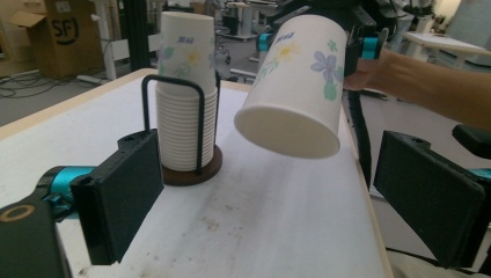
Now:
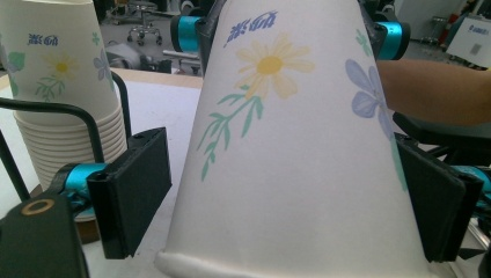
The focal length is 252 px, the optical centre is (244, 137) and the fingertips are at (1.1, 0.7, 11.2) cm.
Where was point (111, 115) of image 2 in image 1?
[212, 94]
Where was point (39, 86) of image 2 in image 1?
[177, 68]
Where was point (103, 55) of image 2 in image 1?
[213, 53]
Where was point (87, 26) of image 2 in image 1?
[209, 33]
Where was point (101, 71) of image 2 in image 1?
[211, 63]
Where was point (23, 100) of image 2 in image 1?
[166, 76]
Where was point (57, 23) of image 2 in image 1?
[195, 30]
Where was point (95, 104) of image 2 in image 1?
[205, 85]
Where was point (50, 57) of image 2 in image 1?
[187, 51]
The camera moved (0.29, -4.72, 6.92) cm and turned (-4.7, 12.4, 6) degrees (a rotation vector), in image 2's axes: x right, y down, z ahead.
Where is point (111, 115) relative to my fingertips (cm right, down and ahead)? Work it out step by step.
Same point in image 1: (212, 94)
Lens distortion: small
Corrected for the turn = (212, 94) rotated by (4.7, -12.4, -6) degrees = (147, 76)
Disparity in y = 76 - 115 = -39 px
Pixels from centre = 76 - 137 = -61 px
Depth = (focal length · move down - pixels from centre · move ahead) / disparity = (252 · (-4.72) - (-61) · 6.92) / (-39) = (-1189.44 - (-422.12)) / (-39) = -767.32 / (-39) = 19.7 cm
Right of the camera = (x - centre x) · depth / focal length = (111 - 244) · 19.7 / 252 = -10.4 cm
Down from the camera = (y - centre y) · depth / focal length = (115 - 137) · 19.7 / 252 = -1.7 cm
From the fingertips = (right, down, depth) - fingertips = (-10.4, -1.7, 19.7) - (1.1, 0.7, 11.2) = (-11.5, -2.4, 8.5) cm
Is that point where the fingertips would close? no
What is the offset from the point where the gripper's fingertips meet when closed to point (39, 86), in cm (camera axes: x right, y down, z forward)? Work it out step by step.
Same point in image 1: (177, 68)
Lens distortion: small
Corrected for the turn = (177, 68) rotated by (4.7, -12.4, -6) degrees = (102, 49)
Disparity in x = 102 - 39 = 63 px
Pixels from centre = 102 - 244 = -142 px
Depth = (focal length · move right - pixels from centre · move ahead) / disparity = (252 · 0.29 - (-142) · 6.92) / 63 = (73.08 - (-982.64)) / 63 = 1055.72 / 63 = 16.8 cm
Right of the camera ≈ -13.8 cm
Down from the camera ≈ -3.5 cm
From the fingertips = (right, down, depth) - fingertips = (-13.8, -3.5, 16.8) - (1.1, 0.7, 11.2) = (-14.9, -4.2, 5.6) cm
Is that point where the fingertips would close? no
